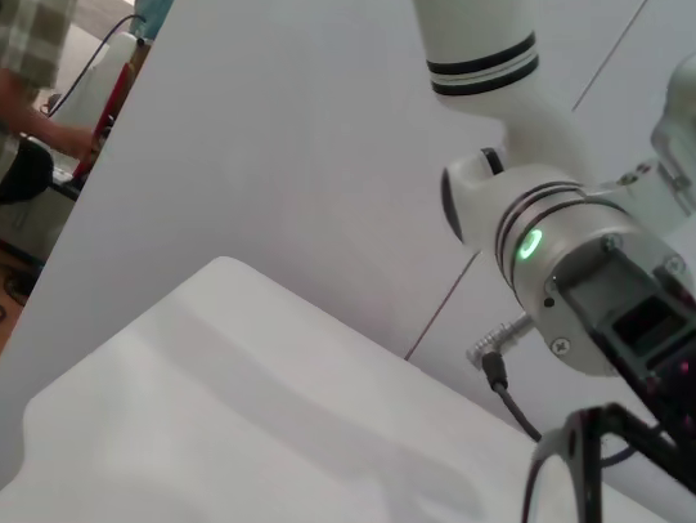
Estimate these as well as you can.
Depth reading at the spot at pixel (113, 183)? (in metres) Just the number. 0.783
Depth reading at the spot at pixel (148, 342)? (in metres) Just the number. 0.513
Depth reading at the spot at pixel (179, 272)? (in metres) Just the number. 0.795
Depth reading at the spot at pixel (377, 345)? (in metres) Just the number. 0.745
